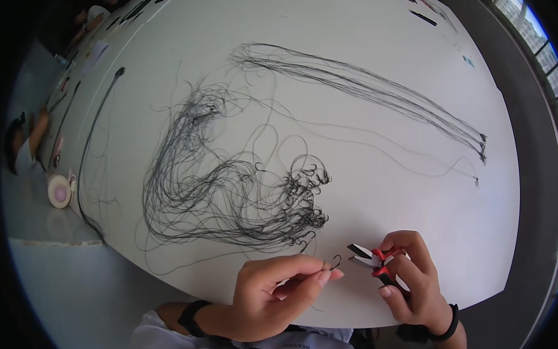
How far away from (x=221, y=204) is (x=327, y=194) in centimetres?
12.8

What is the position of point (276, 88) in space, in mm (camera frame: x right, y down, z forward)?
(-5, -121, 247)

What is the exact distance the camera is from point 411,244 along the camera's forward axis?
14.2 cm

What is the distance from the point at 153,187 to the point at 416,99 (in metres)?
0.43

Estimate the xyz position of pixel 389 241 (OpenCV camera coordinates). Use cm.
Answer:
(11.0, 6.8, 15.9)

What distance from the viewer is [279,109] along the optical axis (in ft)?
0.79

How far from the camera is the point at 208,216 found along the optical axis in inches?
8.76

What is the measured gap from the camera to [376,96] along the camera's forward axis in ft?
0.77

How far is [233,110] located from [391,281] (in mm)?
275

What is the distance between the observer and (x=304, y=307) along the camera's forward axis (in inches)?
4.49

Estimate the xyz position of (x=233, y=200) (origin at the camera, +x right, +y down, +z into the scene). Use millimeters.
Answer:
(-55, 31, 224)

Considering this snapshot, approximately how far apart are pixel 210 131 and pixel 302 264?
0.20m

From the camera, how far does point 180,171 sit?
9.34 inches

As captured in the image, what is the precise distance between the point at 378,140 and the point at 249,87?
0.19 m

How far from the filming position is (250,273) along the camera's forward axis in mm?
127

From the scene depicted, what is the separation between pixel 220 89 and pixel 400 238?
0.30 m

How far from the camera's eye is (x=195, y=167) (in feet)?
0.77

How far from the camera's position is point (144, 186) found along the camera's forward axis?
0.775 feet
